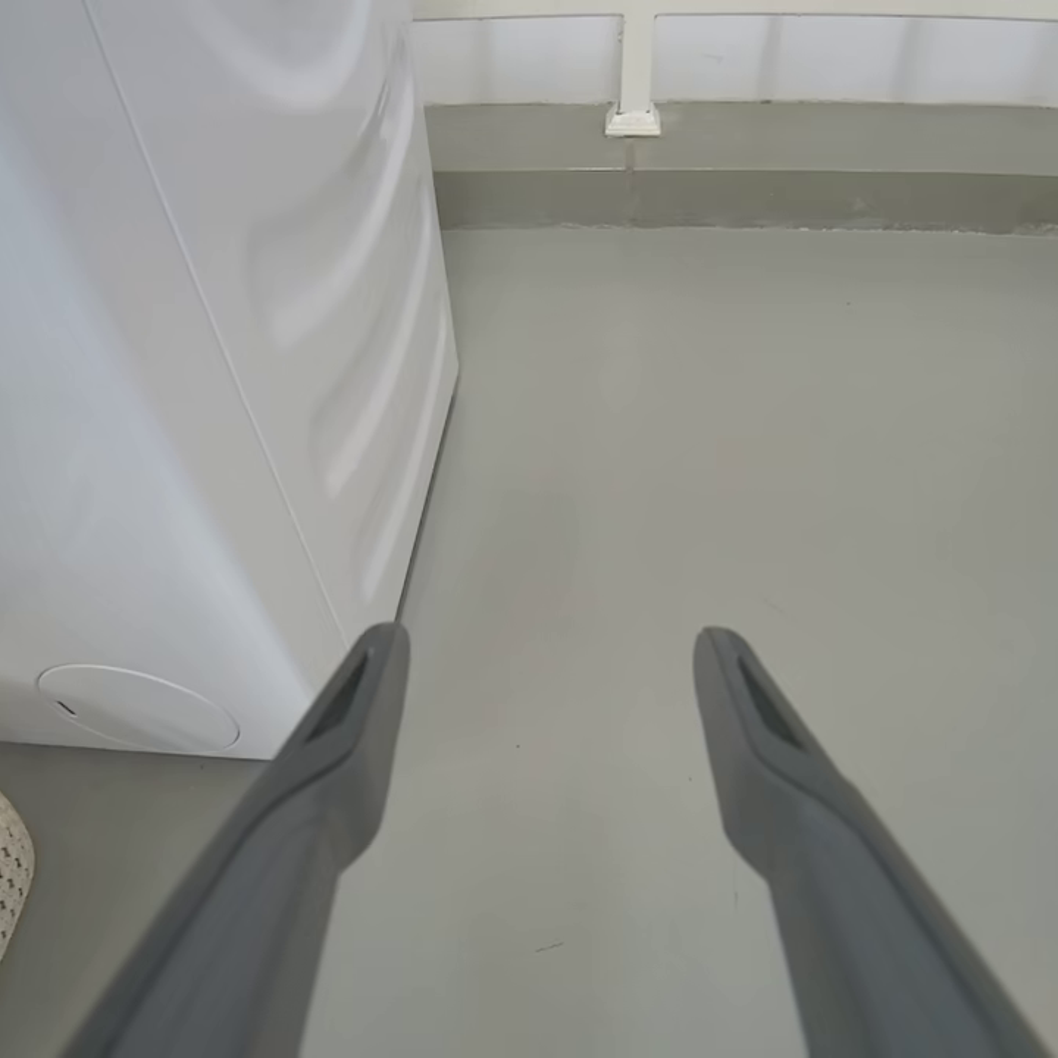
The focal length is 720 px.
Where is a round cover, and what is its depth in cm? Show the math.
Position in the image: (135, 706)
Edge pixels: (39, 678), (234, 743)
Apparent span = sqrt((234 - 39)**2 + (743 - 678)**2) = 206 px
Physical span ~ 10.6 cm
Distance = focal length * physical span / apparent span = 720 * 10.6 / 206 = 37.0 cm
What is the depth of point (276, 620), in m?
0.316
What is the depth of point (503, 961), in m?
0.365
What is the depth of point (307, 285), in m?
0.327
